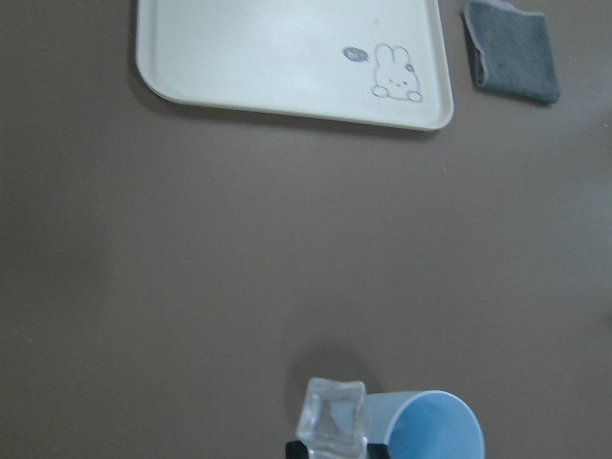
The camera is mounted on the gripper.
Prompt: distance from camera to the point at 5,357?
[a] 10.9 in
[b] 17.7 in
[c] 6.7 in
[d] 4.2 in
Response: a

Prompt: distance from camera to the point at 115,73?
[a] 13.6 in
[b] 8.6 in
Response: a

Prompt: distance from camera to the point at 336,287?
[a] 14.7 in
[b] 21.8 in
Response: a

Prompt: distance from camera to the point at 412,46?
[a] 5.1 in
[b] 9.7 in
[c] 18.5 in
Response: c

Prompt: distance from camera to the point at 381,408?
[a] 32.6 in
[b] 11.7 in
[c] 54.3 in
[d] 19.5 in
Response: b

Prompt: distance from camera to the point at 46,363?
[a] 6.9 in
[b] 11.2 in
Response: b

